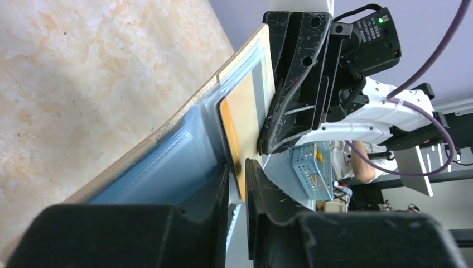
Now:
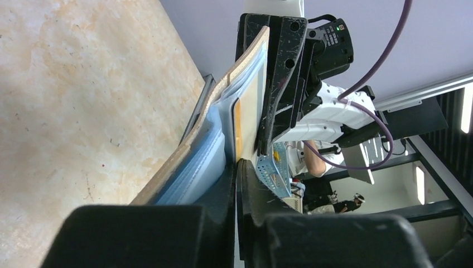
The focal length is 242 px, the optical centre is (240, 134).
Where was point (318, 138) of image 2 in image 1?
[364, 139]
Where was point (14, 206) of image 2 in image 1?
[67, 180]
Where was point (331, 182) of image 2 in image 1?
[383, 191]
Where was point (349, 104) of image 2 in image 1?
[401, 103]
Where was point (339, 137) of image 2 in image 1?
[387, 139]
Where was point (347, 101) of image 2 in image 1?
[399, 100]
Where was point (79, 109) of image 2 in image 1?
[125, 99]
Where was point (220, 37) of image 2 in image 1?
hidden
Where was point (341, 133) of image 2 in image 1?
[390, 135]
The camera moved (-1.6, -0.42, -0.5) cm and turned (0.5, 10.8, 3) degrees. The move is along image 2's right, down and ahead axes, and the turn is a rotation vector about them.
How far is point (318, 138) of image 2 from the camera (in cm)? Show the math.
Match in image 1: (364, 139)
Lens distortion: small
Without the rotation = (364, 139) rotated by (-0.5, -10.8, -3) degrees = (311, 136)
Parallax in x = 311 - 318 = -7 px, too small to triangulate
Depth by eye ~ 52.0 cm
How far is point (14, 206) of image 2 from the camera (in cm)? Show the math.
Match in image 1: (67, 180)
Lens distortion: small
Without the rotation = (67, 180) rotated by (-0.5, -10.8, -3) degrees = (-11, 203)
Parallax in x = -11 - 14 = -25 px
Pixels from centre = -11 - 240 = -251 px
Depth = (focal length * move right - pixels from centre * move ahead) / parallax = (242 * (-1.6) - (-251) * (-0.5)) / (-25) = (-387.2 - 125.5) / (-25) = -512.7 / (-25) = 20.5 cm
